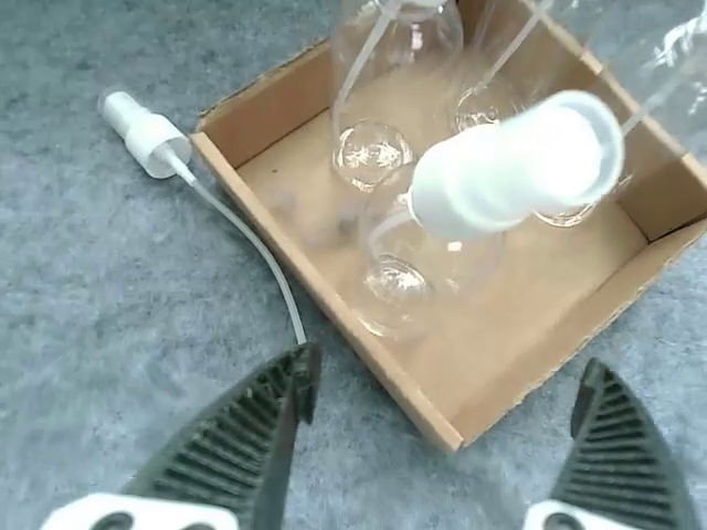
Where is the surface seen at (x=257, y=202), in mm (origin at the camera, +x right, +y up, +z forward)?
(-40, 23, 184)

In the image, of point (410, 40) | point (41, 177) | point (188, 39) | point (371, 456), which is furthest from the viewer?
point (188, 39)

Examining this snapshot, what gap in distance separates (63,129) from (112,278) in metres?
0.078

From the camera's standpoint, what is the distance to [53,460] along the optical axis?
0.636 feet

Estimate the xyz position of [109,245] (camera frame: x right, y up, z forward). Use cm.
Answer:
(-11.2, 0.9, 21.8)

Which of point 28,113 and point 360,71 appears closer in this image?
point 360,71

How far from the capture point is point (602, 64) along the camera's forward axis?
206mm

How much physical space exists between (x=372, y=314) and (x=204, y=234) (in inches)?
3.26

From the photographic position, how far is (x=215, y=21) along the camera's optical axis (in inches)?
10.02

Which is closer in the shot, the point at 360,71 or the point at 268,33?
the point at 360,71

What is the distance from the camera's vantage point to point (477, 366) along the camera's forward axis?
0.215m

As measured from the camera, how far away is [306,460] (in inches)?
7.88

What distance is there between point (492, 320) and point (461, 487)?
0.070 meters

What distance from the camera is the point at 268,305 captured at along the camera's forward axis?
21.6cm

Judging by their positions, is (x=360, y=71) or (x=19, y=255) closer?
(x=360, y=71)

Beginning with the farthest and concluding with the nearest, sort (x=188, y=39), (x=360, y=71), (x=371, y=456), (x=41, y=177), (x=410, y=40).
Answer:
(x=188, y=39) > (x=41, y=177) > (x=371, y=456) > (x=360, y=71) > (x=410, y=40)

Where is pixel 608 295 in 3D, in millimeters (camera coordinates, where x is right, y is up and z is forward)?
(103, -13, 214)

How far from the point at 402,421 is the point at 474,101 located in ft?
0.515

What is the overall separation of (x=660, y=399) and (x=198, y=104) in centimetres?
25.1

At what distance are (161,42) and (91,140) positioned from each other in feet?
0.202

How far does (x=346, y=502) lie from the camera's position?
0.648 feet

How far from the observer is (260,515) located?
79mm

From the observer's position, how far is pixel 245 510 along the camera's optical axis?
7.7 centimetres
